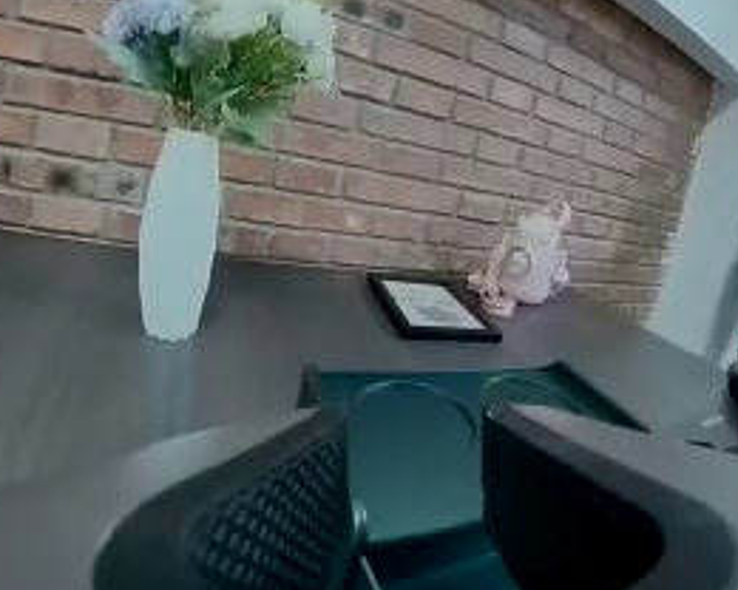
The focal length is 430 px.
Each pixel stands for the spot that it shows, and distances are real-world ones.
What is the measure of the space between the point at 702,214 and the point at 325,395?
1299 mm

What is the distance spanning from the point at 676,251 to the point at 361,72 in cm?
111.0

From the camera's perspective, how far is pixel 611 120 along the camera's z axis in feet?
2.826

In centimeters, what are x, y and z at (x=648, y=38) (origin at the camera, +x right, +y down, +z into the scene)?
(69.6, -62.0, 80.8)

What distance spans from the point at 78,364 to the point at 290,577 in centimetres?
36.4

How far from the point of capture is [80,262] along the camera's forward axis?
1.759 ft

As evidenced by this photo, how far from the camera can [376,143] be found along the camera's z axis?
2.287 feet

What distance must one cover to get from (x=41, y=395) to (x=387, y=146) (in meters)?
0.600

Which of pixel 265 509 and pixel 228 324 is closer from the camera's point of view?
pixel 265 509

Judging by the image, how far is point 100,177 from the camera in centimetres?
57.4

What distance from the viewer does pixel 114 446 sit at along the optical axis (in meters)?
0.290

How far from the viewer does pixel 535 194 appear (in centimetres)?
86.1

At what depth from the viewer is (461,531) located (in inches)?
8.63

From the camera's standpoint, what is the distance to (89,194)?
0.578 meters

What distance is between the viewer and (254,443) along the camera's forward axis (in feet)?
0.288

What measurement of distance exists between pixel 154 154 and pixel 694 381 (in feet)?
2.954

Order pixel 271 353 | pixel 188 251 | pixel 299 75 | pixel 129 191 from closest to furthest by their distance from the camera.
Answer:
pixel 299 75 < pixel 188 251 < pixel 271 353 < pixel 129 191

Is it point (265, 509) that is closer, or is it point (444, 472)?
point (265, 509)

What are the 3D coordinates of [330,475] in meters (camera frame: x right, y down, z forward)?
(-0.009, 0.043, 0.101)

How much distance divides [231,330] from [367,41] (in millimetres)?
493

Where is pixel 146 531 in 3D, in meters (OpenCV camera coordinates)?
(-0.033, 0.036, 0.059)

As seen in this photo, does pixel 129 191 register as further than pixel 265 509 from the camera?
Yes

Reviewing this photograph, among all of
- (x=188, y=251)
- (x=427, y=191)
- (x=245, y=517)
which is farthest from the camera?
(x=427, y=191)
